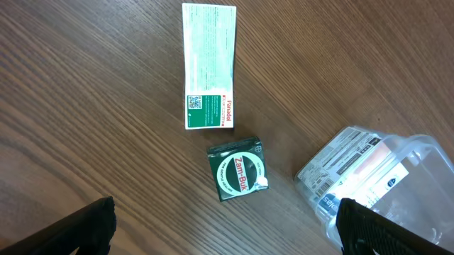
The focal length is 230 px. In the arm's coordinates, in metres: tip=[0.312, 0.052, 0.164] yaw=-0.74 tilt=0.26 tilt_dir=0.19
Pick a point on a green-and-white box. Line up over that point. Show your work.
Green-and-white box: at (208, 20)
Spot straight below the gripper: (204, 125)
Gap right in the image ≈ 0.006 m
Gap up in the image ≈ 0.102 m
Image right, in the arm's axes = (cos(yaw), sin(yaw)) = (cos(-0.74), sin(-0.74)) = (0.738, -0.674)
Image up, in the arm's axes = (-sin(yaw), cos(yaw)) = (0.674, 0.738)
Move = gap right * image right + gap up * image up = 0.006 * (0.738, -0.674) + 0.102 * (0.674, 0.738) = (0.073, 0.071) m
Goal = tip + move = (0.312, 0.052) + (0.073, 0.071) = (0.385, 0.123) m
Distance to move = sqrt(0.073^2 + 0.071^2) = 0.102 m
Lined up before the move (within 0.02 m)? 0.102 >= 0.02, so no
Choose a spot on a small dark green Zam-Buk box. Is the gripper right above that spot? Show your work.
Small dark green Zam-Buk box: at (237, 160)
Spot straight below the gripper: (204, 125)
Gap right in the image ≈ 0.036 m
Gap up in the image ≈ -0.041 m
Image right, in the arm's axes = (cos(yaw), sin(yaw)) = (cos(-0.74), sin(-0.74)) = (0.738, -0.674)
Image up, in the arm's axes = (-sin(yaw), cos(yaw)) = (0.674, 0.738)
Move = gap right * image right + gap up * image up = 0.036 * (0.738, -0.674) + (-0.041) * (0.674, 0.738) = (-0.001, -0.055) m
Goal = tip + move = (0.312, 0.052) + (-0.001, -0.055) = (0.311, -0.003) m
Distance to move = sqrt((-0.001)^2 + (-0.055)^2) = 0.055 m
Lined up (within 0.02 m)? 0.055 >= 0.02, so no
